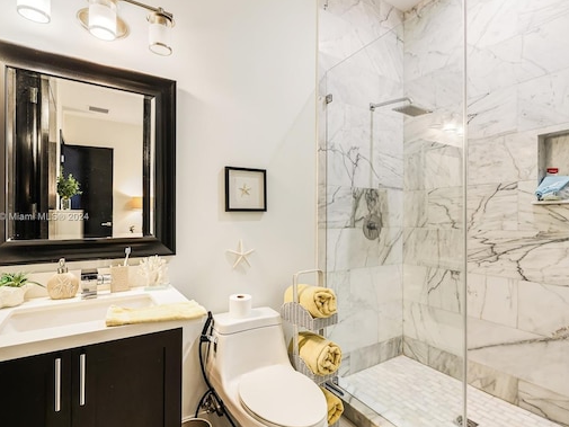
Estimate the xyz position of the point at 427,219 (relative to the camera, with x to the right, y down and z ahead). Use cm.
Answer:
(93, 4, 202)

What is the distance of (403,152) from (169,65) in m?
1.56

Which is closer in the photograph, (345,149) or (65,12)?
(65,12)

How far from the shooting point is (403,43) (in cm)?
272

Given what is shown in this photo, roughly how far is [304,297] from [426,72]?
1905 mm

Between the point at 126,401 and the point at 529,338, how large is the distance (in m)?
2.25

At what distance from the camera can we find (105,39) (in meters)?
1.52

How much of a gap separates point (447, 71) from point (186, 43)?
4.97 feet

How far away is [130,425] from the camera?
115 centimetres

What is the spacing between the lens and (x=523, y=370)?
1.95 meters

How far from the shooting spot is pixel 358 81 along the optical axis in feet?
7.82

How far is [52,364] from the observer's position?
3.36 ft

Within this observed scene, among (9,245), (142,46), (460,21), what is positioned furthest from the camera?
(460,21)

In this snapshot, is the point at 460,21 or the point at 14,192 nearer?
the point at 14,192

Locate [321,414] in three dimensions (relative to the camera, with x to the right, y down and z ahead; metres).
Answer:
(0.16, 0.86, 1.35)

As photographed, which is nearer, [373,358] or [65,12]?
[65,12]

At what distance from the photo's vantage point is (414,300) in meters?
2.15

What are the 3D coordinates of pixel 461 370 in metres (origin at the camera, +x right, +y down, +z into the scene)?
(0.97, 0.86, 1.68)

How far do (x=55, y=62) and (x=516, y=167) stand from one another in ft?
8.60

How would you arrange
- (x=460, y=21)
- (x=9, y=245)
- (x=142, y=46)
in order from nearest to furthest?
(x=9, y=245), (x=142, y=46), (x=460, y=21)

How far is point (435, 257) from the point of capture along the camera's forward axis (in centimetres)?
195

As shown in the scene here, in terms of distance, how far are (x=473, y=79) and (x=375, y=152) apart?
0.91 m

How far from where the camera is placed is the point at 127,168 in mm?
1667
